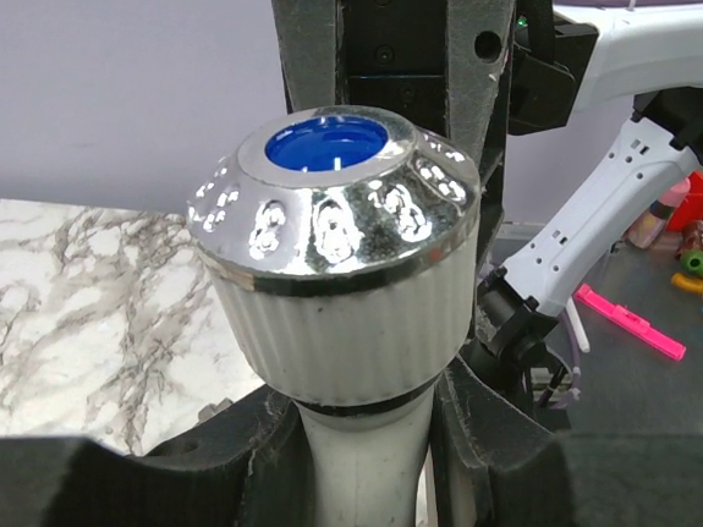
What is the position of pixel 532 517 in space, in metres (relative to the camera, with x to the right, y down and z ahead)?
(0.015, 0.021, 0.041)

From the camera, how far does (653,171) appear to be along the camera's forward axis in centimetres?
43.8

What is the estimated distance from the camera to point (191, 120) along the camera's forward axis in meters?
0.737

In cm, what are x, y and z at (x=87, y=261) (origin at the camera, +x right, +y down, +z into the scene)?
(-32.9, -0.2, 69.9)

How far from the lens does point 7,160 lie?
77.8cm

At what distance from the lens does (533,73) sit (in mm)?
263

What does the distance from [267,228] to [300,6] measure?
0.108m

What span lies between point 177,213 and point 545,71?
0.676 m

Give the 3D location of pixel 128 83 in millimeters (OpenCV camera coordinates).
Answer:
(-278, -226, 703)

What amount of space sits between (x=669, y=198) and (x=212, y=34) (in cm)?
66.7

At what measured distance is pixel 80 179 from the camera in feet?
2.614

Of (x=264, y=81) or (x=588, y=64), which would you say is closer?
(x=588, y=64)

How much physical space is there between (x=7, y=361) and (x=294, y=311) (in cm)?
62.2

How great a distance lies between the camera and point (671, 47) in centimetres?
33.6

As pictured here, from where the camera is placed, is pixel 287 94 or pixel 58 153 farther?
pixel 58 153

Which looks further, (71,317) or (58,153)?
(58,153)

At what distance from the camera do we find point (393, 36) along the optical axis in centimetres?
17.1

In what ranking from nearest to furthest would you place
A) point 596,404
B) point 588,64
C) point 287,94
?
1. point 287,94
2. point 588,64
3. point 596,404

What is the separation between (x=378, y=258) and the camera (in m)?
0.070

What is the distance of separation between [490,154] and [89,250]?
65.6 centimetres

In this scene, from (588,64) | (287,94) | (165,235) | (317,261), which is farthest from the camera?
(165,235)

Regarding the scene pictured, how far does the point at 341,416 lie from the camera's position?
0.090 m

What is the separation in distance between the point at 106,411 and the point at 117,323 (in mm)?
117
